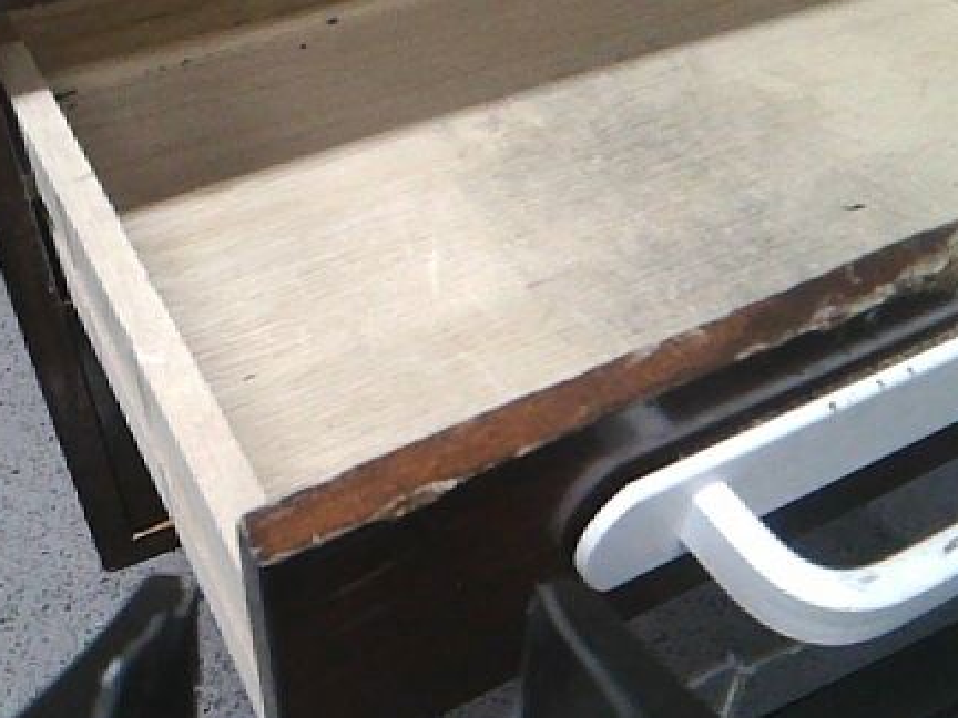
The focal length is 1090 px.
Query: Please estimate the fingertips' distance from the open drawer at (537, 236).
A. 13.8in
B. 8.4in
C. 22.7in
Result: B. 8.4in
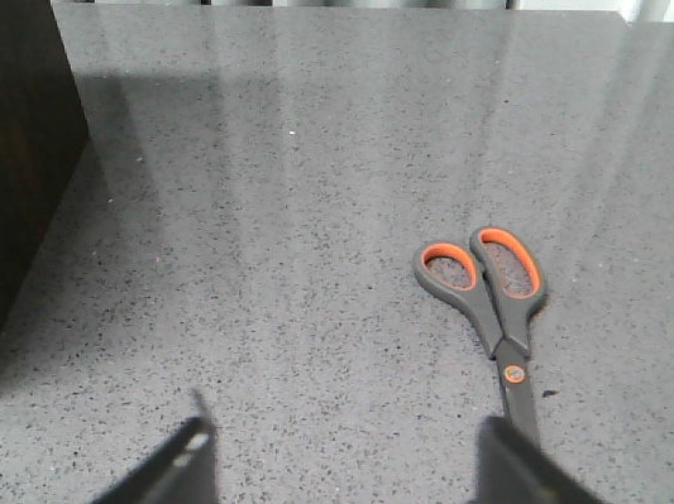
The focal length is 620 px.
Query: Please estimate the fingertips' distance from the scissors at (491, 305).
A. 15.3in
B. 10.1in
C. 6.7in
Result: B. 10.1in
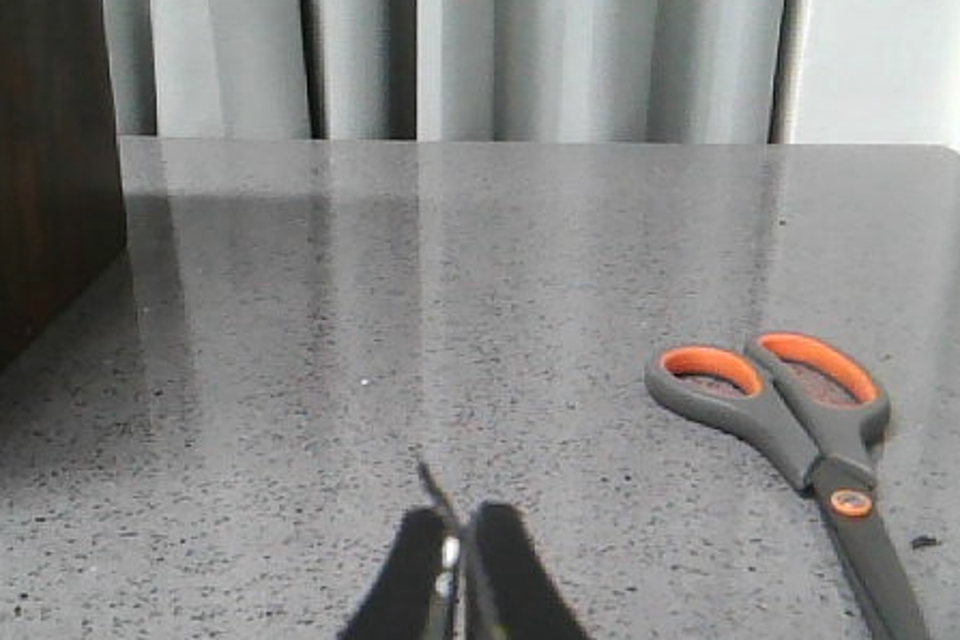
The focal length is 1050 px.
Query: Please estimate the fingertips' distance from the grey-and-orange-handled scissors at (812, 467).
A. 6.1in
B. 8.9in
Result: B. 8.9in
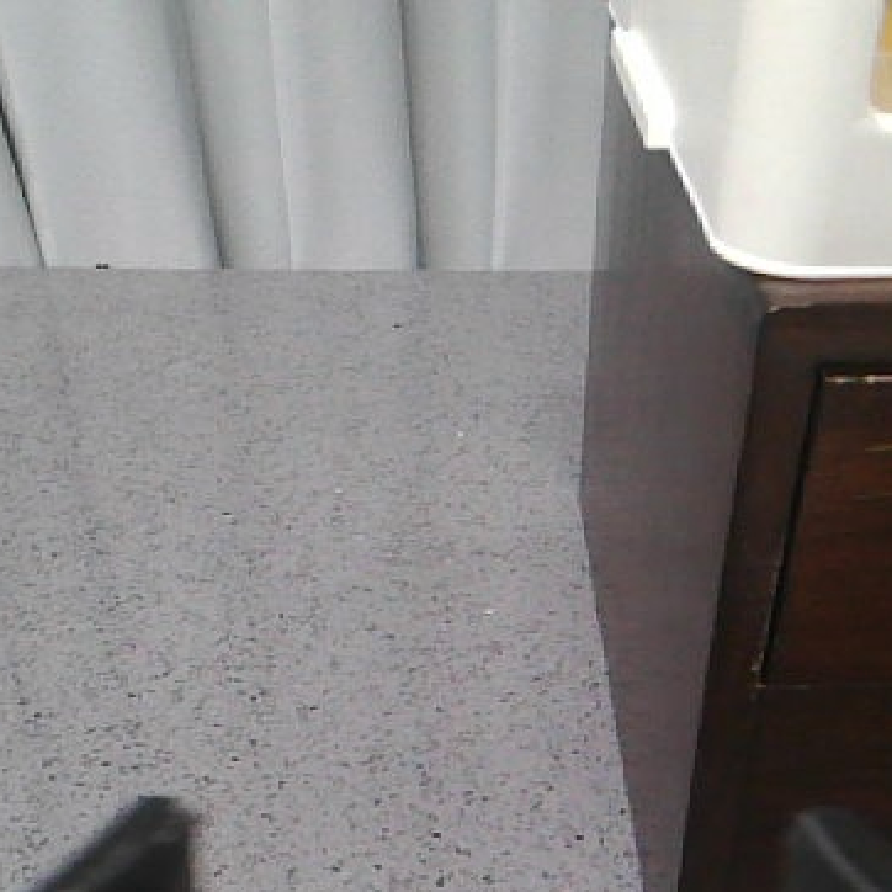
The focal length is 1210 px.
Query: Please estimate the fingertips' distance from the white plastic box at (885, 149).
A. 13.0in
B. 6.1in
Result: B. 6.1in
